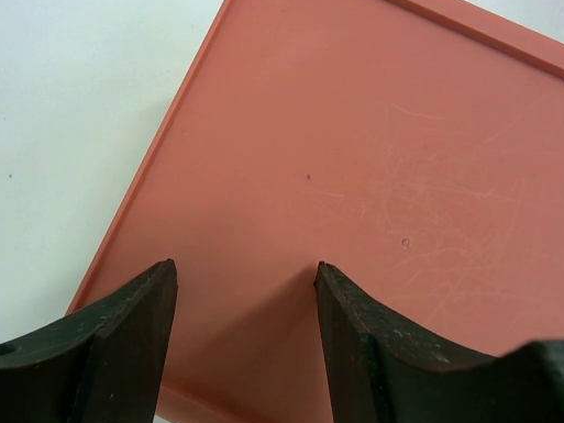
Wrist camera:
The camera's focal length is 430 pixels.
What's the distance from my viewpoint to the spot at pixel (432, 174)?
About 160 mm from the camera.
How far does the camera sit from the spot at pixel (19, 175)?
Roughly 287 mm.
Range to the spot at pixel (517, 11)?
Estimated at 306 mm.
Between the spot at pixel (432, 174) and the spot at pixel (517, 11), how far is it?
Close to 221 mm.
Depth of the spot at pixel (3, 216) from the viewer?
285 mm or so.
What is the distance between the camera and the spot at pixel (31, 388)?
That's 59 mm.
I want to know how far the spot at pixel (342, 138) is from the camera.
I'd say 159 mm.
